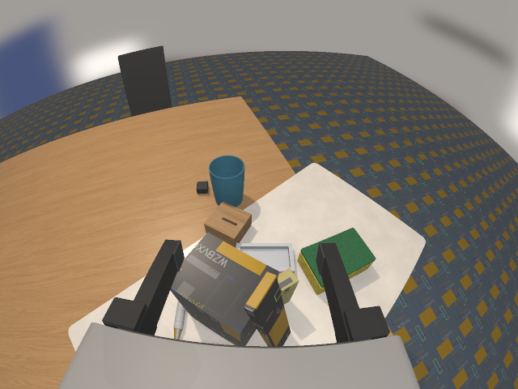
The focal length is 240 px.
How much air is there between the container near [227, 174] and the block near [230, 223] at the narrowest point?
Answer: Approx. 1 cm.
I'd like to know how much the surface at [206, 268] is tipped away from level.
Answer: Approx. 0°.
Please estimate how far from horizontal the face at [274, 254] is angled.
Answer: Approx. 0°.
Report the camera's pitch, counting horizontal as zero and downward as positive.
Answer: Approx. 47°.
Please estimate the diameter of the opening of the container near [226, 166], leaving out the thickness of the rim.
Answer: Approx. 6 cm.
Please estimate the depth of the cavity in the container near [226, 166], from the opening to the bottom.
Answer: Approx. 8 cm.
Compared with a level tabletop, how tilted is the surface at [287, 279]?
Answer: Approx. 0°.
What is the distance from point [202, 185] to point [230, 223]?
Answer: Approx. 12 cm.
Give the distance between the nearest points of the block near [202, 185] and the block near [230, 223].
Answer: Approx. 6 cm.
